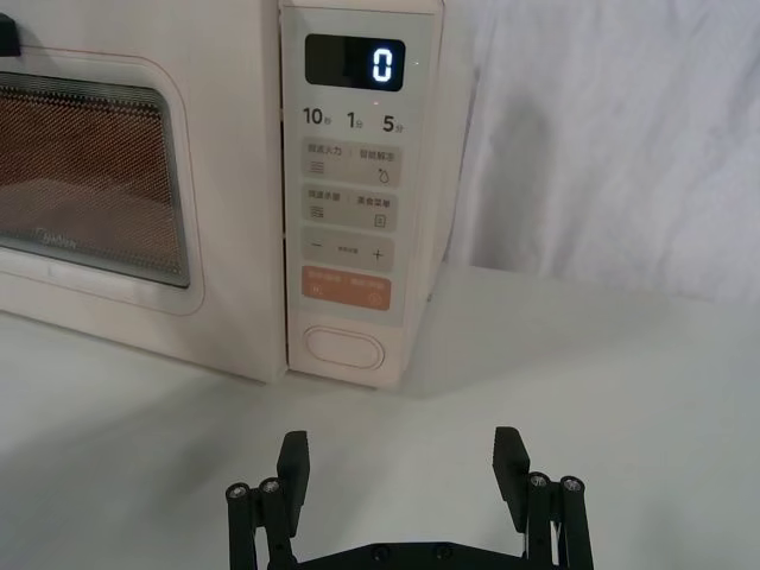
So how long's the orange key?
5.8 centimeters
So how long's the button?
5.6 centimeters
Edge to edge, how wide is the orange key?
2.1 centimeters
i need the depth for the button
31.9 centimeters
